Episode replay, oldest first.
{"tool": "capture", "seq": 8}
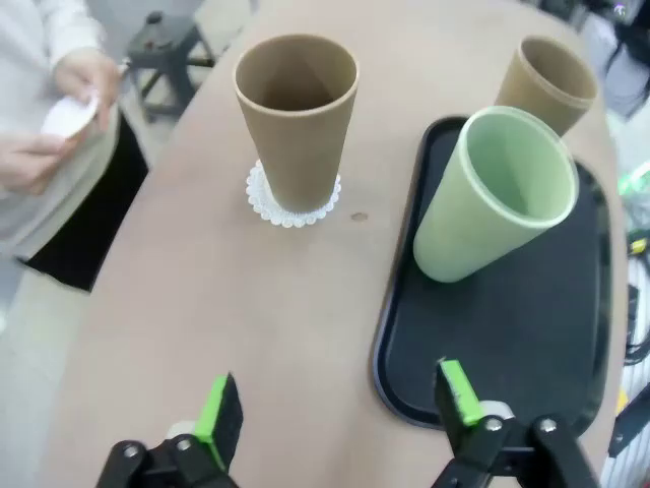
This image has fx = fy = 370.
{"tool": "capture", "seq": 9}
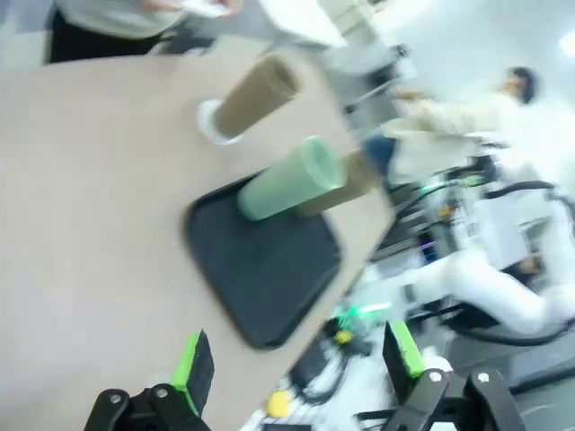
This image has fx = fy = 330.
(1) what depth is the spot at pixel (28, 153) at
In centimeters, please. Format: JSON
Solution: {"value_cm": 30.6}
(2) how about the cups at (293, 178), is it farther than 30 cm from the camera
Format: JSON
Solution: {"value": true}
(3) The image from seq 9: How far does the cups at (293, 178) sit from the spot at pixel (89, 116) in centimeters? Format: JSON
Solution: {"value_cm": 31.0}
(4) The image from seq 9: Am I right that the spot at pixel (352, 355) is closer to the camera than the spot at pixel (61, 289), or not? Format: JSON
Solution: {"value": false}
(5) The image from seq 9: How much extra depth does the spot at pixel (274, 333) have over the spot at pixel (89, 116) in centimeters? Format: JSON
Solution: {"value_cm": 11.5}
